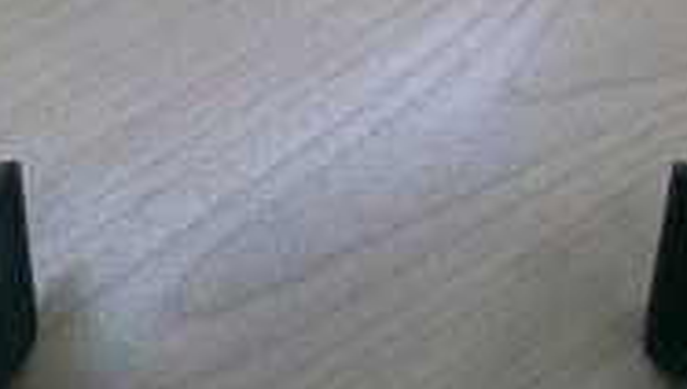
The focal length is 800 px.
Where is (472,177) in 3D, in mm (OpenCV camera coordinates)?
(18, -2, 117)

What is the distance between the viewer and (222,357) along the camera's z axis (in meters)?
0.10

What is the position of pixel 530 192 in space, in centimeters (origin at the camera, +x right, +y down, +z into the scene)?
(2.6, 0.0, 11.7)

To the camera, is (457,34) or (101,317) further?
(457,34)

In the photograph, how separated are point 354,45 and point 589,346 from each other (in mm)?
55

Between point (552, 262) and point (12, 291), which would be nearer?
point (12, 291)

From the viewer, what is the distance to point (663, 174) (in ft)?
0.39

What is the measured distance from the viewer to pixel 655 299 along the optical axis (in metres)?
0.11

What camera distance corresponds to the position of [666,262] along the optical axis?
0.09 metres

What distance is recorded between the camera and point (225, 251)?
0.11m

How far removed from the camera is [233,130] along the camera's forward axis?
0.381 feet

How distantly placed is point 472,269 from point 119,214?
1.93 inches

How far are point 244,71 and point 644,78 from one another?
6.1 cm

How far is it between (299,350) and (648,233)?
0.05m

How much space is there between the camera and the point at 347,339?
0.345 feet

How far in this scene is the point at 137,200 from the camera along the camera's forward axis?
0.11 metres

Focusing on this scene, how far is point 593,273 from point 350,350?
3.5 centimetres

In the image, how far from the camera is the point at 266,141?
4.57 inches

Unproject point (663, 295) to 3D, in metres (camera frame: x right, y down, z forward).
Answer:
(0.039, 0.012, 0.102)

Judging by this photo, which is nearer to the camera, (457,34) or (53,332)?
(53,332)

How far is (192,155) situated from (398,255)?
3.2cm
